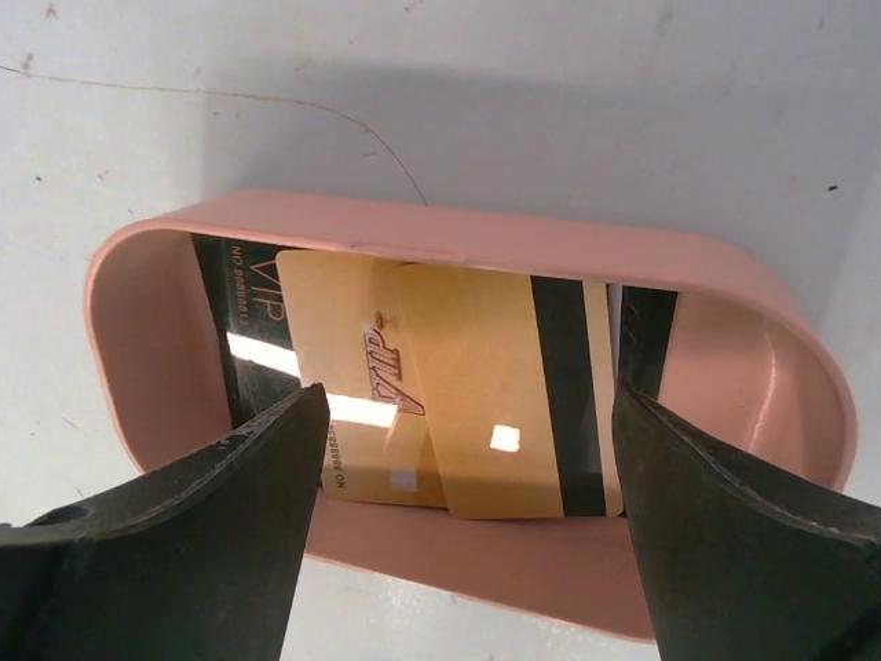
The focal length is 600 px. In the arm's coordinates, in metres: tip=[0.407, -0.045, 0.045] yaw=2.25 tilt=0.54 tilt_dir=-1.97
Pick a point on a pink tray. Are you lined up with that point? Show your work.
Pink tray: pixel (548, 568)
Going straight down, the gripper lands at: (484, 368)
Error right in the image ≈ 0.022 m
Error up in the image ≈ -0.055 m
Image right, in the arm's axes = (cos(yaw), sin(yaw)) = (cos(2.25), sin(2.25)) = (-0.628, 0.778)
Image up, in the arm's axes = (-sin(yaw), cos(yaw)) = (-0.778, -0.628)
Move = error right * image right + error up * image up = 0.022 * (-0.628, 0.778) + (-0.055) * (-0.778, -0.628) = (0.029, 0.052) m
Target = tip + move = (0.407, -0.045) + (0.029, 0.052) = (0.436, 0.007) m
Length of the move = sqrt(0.029^2 + 0.052^2) = 0.060 m
Lined up (within 0.02 m)? 0.060 >= 0.02, so no
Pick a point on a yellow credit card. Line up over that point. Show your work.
Yellow credit card: pixel (342, 302)
Going straight down, the gripper lands at: (484, 368)
Error right in the image ≈ -0.041 m
Error up in the image ≈ 0.016 m
Image right, in the arm's axes = (cos(yaw), sin(yaw)) = (cos(2.25), sin(2.25)) = (-0.628, 0.778)
Image up, in the arm's axes = (-sin(yaw), cos(yaw)) = (-0.778, -0.628)
Move = error right * image right + error up * image up = -0.041 * (-0.628, 0.778) + 0.016 * (-0.778, -0.628) = (0.013, -0.042) m
Target = tip + move = (0.407, -0.045) + (0.013, -0.042) = (0.420, -0.087) m
Length of the move = sqrt(0.013^2 + (-0.042)^2) = 0.044 m
Already lined up (within 0.02 m)? 0.044 >= 0.02, so no
